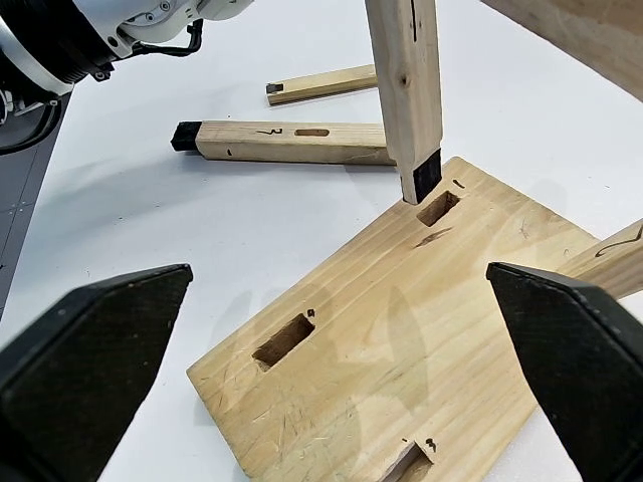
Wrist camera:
the spot at x=149, y=187 range from camera ... 11.1 inches
the spot at x=119, y=202 depth (from camera) ... 10.9 inches
sensor-to-spot at x=244, y=417 distance ... 6.1 inches
distance from camera to the spot at x=291, y=99 ... 12.9 inches
measured depth of the spot at x=127, y=286 ... 2.8 inches
